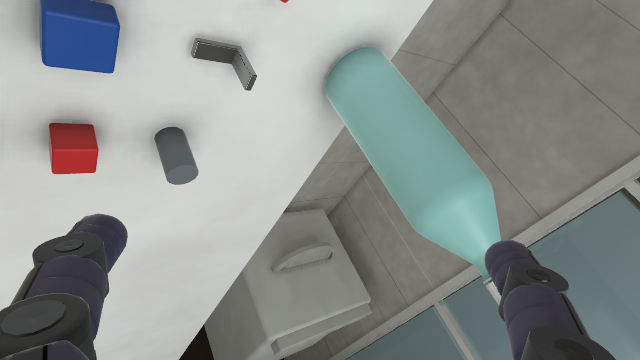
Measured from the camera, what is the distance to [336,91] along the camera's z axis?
18.13 inches

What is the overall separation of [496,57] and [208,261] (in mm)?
1949

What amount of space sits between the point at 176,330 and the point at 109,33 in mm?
983

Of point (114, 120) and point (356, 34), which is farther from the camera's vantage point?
point (356, 34)

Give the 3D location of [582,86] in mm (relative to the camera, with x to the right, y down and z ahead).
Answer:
(1251, -446, 1722)

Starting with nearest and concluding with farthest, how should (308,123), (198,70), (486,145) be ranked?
(198,70)
(308,123)
(486,145)

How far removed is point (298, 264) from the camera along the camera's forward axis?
249.7 cm

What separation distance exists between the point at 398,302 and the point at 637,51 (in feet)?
6.525

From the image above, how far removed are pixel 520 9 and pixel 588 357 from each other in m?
2.294

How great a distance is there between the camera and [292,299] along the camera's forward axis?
2313mm

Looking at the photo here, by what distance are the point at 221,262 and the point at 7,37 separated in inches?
23.81

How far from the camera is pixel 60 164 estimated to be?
354 mm

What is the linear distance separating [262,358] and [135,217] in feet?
7.445

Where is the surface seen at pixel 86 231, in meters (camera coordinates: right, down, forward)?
(-0.075, 0.017, 0.116)

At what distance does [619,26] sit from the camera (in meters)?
1.605

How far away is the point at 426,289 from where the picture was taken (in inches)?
97.00

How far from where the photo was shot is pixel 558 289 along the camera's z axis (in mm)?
104

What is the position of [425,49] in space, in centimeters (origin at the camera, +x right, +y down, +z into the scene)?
(57.3, -70.9, 196.3)

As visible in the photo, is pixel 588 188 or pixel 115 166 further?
pixel 588 188

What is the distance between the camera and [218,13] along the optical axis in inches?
13.52

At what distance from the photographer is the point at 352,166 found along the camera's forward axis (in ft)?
8.811

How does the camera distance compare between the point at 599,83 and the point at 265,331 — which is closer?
the point at 599,83

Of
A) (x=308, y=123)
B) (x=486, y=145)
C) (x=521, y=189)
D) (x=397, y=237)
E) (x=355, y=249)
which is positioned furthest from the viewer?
(x=355, y=249)
